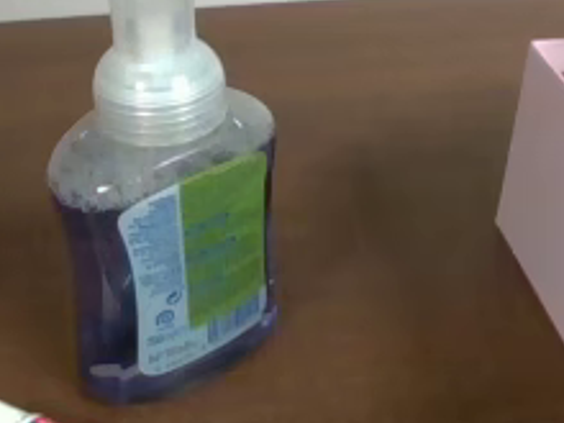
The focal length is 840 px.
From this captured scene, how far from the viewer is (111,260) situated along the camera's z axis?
262 mm

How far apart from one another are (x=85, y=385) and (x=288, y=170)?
16.7 centimetres

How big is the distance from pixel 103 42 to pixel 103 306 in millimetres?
324

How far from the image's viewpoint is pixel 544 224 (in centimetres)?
34.9

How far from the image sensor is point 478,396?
32.0cm

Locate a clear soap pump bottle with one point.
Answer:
[165,203]

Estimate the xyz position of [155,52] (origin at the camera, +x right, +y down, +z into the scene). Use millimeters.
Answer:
(-38, -47, 243)

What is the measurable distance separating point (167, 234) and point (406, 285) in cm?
13.7

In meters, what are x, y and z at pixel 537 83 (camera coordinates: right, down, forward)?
(0.101, -0.052, 0.344)

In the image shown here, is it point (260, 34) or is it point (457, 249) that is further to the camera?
point (260, 34)

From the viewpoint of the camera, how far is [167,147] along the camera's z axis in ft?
0.828

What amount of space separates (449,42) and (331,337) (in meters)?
0.284

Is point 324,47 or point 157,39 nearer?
point 157,39

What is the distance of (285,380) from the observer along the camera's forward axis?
322 mm

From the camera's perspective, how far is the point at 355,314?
352mm

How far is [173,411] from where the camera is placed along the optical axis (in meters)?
0.308

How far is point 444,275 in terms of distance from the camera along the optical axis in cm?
37.3
